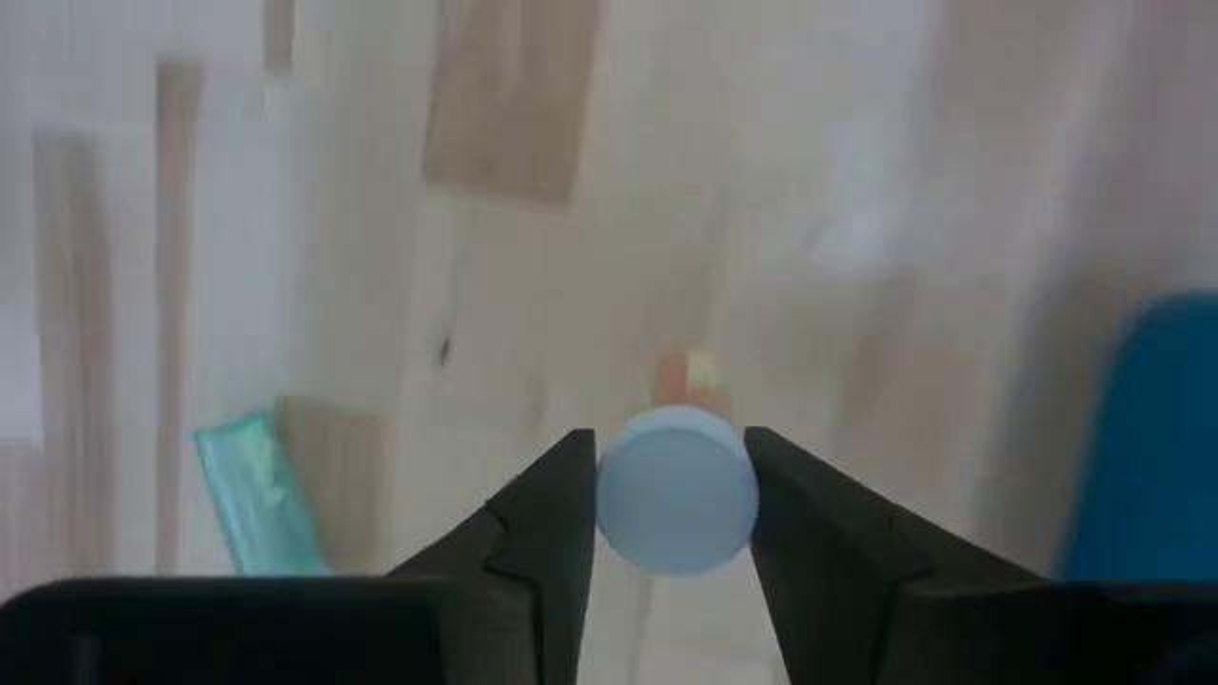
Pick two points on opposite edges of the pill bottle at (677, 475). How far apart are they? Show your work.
True span ≈ 2.6 cm
Endpoints: (677, 406), (677, 573)
Span in pixels = 573 - 406 = 167 px
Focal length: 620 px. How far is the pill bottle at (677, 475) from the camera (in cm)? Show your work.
Depth = focal length · true span / span in pixels = 620 · 2.6 / 167 = 9.7 cm
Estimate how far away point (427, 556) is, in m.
0.06
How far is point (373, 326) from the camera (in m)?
0.20
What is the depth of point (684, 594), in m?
0.20
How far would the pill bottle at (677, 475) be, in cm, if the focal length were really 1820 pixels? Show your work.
Depth = focal length · true span / span in pixels = 1820 · 2.6 / 167 = 28.3 cm
